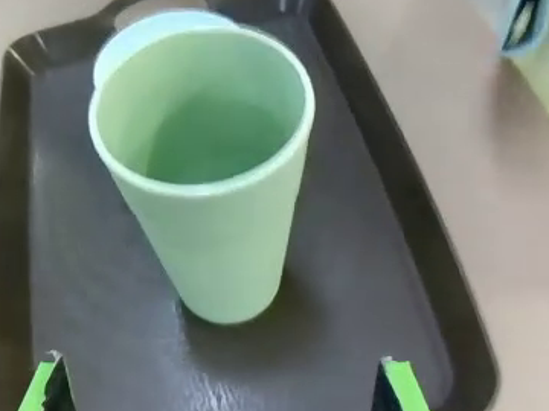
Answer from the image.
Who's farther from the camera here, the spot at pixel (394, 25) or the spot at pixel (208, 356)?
The spot at pixel (394, 25) is farther.
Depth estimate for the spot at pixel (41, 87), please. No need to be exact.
The depth is 0.42m.
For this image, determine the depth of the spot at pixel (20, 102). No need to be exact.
Roughly 0.41m.
